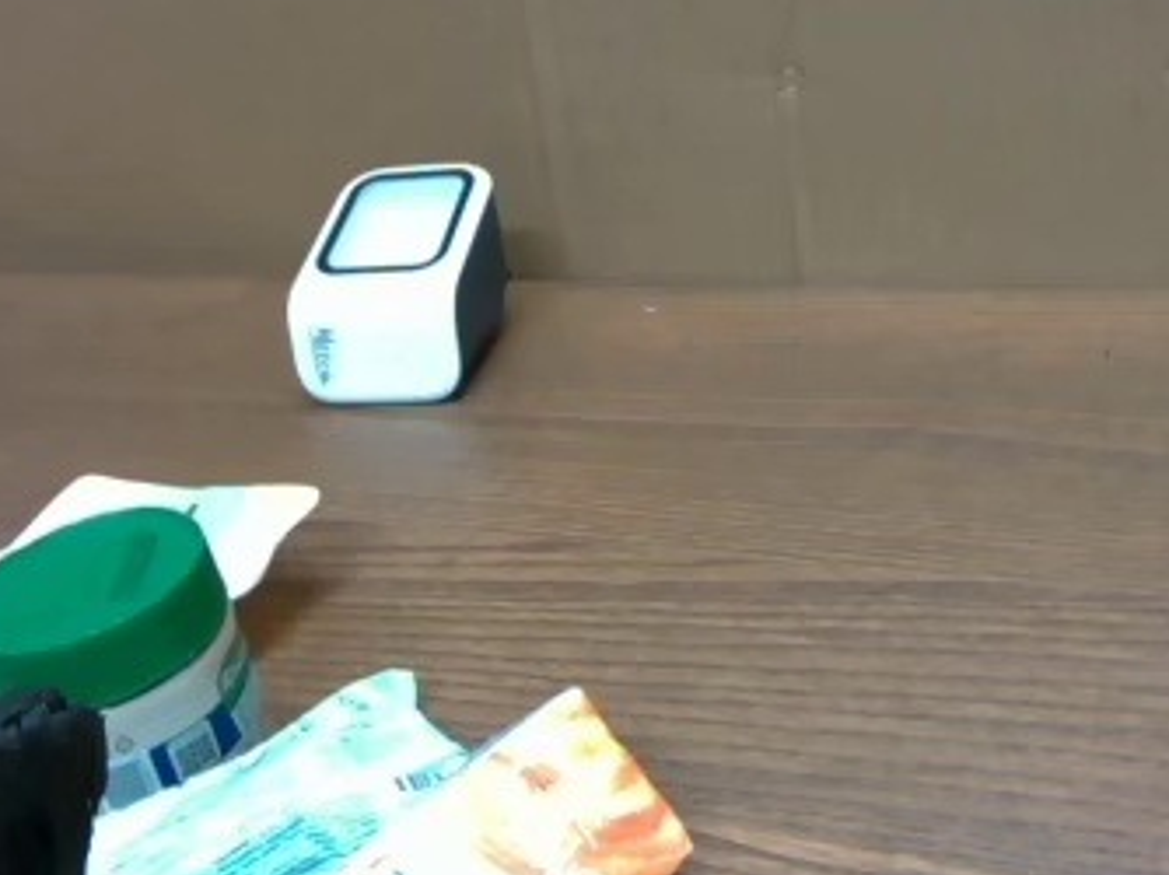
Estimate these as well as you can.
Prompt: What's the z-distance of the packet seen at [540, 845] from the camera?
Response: Estimated at 27 centimetres.

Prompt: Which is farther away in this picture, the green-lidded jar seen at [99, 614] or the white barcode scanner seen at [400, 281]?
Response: The white barcode scanner is deeper.

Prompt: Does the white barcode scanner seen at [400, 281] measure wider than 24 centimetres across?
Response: Nope.

